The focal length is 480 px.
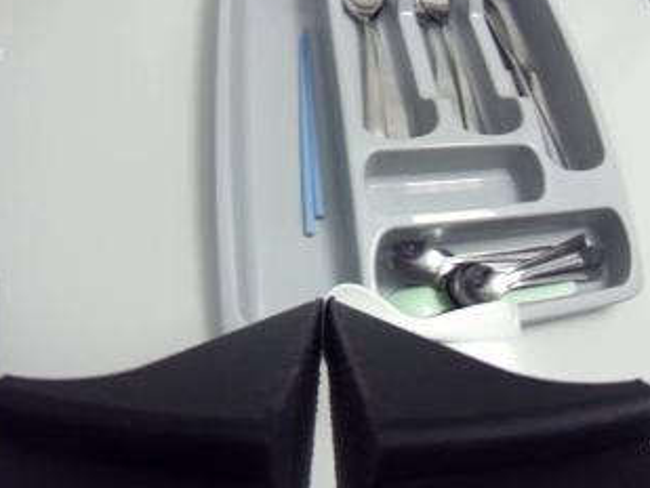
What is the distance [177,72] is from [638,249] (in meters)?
0.386

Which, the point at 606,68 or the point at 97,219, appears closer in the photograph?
the point at 97,219

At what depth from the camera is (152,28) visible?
38.1 cm

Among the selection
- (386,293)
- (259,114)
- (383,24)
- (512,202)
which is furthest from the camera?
(383,24)

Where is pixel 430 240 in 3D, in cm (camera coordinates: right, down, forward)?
(6.8, -0.1, 30.7)

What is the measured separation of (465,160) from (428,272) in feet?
0.275

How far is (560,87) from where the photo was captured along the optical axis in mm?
347

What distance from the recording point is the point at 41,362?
0.941 ft

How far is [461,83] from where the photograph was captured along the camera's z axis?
367 millimetres

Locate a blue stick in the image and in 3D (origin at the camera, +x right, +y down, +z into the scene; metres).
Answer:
[303, 127], at (-0.016, -0.086, 0.346)

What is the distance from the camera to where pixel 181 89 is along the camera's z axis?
360mm

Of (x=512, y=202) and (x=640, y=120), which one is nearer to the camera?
(x=512, y=202)

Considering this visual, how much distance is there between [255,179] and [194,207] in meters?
0.048

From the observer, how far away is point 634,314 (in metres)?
0.312

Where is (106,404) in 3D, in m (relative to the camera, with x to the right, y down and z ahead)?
(-0.020, 0.015, 0.039)

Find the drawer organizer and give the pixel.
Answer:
(238, 83)

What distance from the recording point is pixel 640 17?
1.390 ft

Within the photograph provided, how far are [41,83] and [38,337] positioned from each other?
0.747ft

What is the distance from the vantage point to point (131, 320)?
0.986ft
